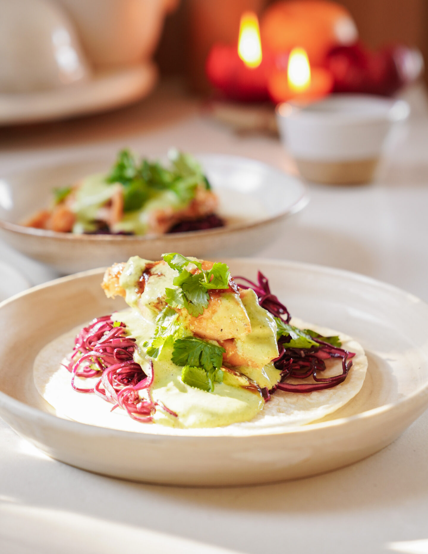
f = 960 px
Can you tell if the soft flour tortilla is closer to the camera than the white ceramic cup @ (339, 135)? Yep
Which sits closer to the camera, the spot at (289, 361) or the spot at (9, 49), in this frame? The spot at (289, 361)
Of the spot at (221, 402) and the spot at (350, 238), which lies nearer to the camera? The spot at (221, 402)
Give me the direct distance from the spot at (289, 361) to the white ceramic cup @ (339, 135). ~28.9 centimetres
